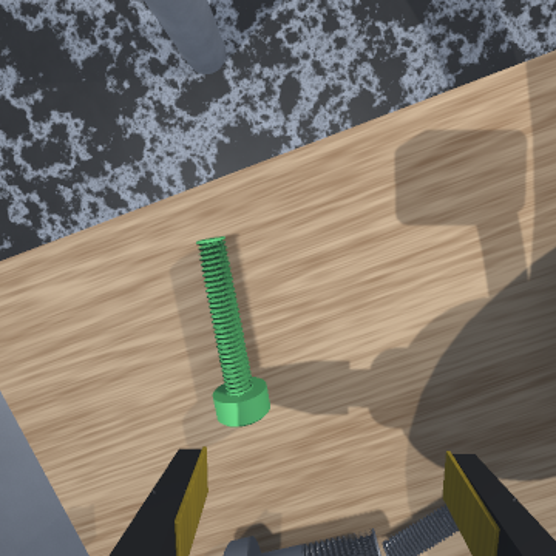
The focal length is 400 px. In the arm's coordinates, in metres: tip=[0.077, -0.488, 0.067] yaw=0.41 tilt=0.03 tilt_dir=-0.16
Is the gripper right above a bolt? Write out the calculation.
Bolt: pixel (240, 388)
Where the gripper would land: (311, 381)
Gap right in the image ≈ -0.031 m
Gap up in the image ≈ 0.005 m
Image right, in the arm's axes = (cos(yaw), sin(yaw)) = (cos(0.41), sin(0.41)) = (0.917, 0.399)
Image up, in the arm's axes = (-sin(yaw), cos(yaw)) = (-0.399, 0.917)
Move = gap right · image right + gap up · image up = -0.031 · (0.917, 0.399) + 0.005 · (-0.399, 0.917) = (-0.030, -0.008) m
Target = tip + move = (0.077, -0.488) + (-0.030, -0.008) = (0.047, -0.496) m
Distance to move = √((-0.030)² + (-0.008)²) = 0.031 m
Lined up (within 0.02 m)? 0.031 ≥ 0.02, so no
